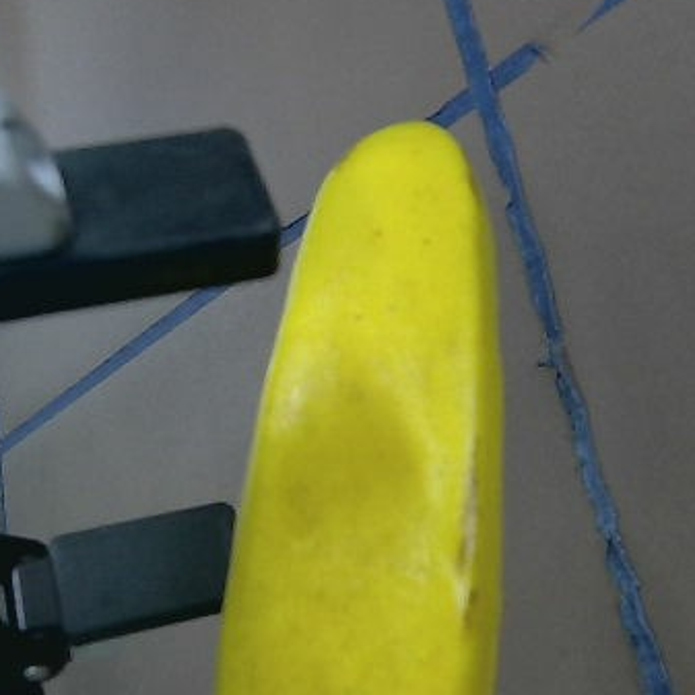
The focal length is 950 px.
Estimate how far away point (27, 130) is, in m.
0.118
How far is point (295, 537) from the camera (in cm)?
12.9
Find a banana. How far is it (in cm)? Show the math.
Position in the image: (361, 605)
Edge pixels: (241, 517), (499, 540)
Apparent size = √((499 − 241)² + (540 − 517)²) = 259 px
Real size ≈ 3.5 cm
Distance from the camera = focal length × real size ÷ apparent size = 950 × 3.5 ÷ 259 = 12.8 cm
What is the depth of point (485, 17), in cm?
35.6
